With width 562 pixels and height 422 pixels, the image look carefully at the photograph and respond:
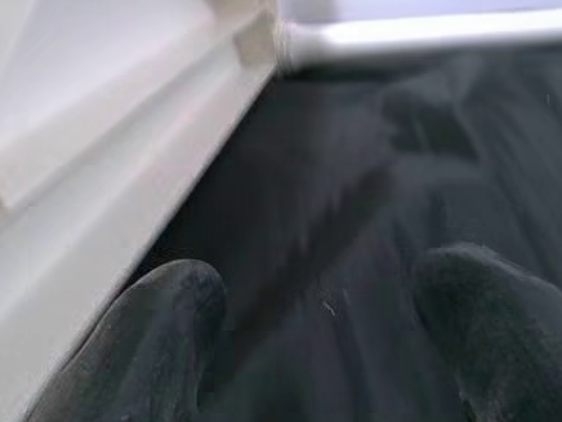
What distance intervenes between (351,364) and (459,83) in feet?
1.002

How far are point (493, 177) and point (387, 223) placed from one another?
0.230ft

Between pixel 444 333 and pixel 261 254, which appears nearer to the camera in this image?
pixel 444 333

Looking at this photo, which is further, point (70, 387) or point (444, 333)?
point (444, 333)

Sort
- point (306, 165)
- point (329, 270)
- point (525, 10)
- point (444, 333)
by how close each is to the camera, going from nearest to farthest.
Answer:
point (444, 333)
point (329, 270)
point (306, 165)
point (525, 10)

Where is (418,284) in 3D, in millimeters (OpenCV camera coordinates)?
(26, 14, 99)

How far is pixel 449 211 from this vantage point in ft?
0.780

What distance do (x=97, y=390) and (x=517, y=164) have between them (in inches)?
10.29

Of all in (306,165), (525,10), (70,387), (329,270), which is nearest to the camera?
(70,387)

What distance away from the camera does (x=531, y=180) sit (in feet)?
0.840

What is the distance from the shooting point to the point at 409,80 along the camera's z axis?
1.413ft

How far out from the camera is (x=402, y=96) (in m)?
0.395

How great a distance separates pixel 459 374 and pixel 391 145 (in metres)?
0.245

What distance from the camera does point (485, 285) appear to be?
7.9 centimetres

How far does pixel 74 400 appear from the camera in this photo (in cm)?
6.1

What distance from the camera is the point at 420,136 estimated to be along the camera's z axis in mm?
323

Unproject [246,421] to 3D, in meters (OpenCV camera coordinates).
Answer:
(-0.010, 0.061, 0.150)

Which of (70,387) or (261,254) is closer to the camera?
(70,387)

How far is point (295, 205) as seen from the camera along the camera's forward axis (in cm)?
25.8

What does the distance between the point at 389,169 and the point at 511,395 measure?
224mm

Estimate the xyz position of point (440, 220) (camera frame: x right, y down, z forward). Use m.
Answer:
(0.071, 0.004, 0.232)

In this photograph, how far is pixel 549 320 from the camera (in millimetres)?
68
